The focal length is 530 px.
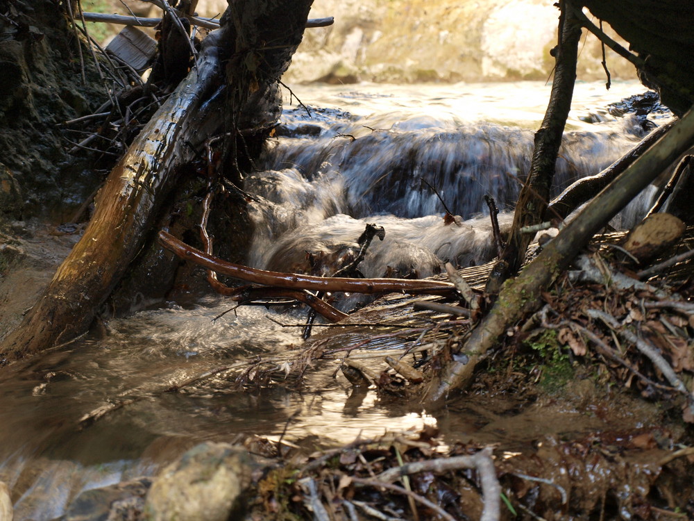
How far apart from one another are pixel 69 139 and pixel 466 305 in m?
4.66

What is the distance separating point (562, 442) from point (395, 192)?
5.60 metres

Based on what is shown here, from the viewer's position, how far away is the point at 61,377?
9.32 feet

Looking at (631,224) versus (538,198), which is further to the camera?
(631,224)

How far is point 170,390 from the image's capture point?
8.25ft

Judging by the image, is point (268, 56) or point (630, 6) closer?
point (630, 6)

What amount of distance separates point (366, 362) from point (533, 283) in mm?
983

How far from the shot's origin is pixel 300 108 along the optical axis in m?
10.9

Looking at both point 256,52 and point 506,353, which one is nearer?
point 506,353

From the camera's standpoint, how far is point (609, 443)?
5.42ft

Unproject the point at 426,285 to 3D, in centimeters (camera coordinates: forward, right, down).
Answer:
(281, 42, 13)

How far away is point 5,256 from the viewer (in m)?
4.14

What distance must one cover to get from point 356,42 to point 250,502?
1709cm

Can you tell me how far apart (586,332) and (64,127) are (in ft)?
17.1

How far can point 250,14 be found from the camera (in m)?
4.00

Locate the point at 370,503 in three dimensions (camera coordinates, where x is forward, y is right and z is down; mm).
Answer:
(1481, 65, 681)

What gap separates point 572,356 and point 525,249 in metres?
0.57

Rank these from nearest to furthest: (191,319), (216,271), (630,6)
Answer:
1. (630,6)
2. (216,271)
3. (191,319)

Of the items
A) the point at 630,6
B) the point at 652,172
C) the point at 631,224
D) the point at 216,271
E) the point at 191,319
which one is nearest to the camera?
the point at 652,172

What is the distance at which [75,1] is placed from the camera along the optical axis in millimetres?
5258

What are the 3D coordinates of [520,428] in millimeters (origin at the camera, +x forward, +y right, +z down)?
(1808, 594, 575)

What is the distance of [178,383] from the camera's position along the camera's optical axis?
2658 millimetres

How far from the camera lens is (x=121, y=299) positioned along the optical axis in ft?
13.2
